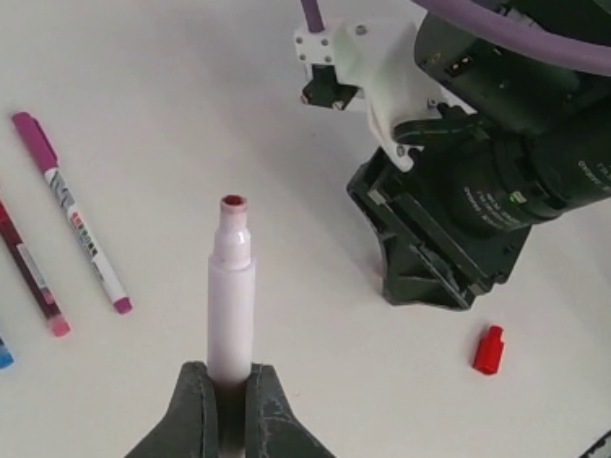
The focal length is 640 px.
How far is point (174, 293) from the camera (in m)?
0.394
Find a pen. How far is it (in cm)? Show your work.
Pixel: (30, 132)
Edge pixels: (20, 113), (128, 311)
Span in pixels = √((128 - 20)² + (311 - 113)²) = 226 px
True span ≈ 14.2 cm
Distance from the camera = focal length · true span / span in pixels = 640 · 14.2 / 226 = 40.2 cm
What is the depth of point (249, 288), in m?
0.117
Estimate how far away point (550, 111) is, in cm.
25.0
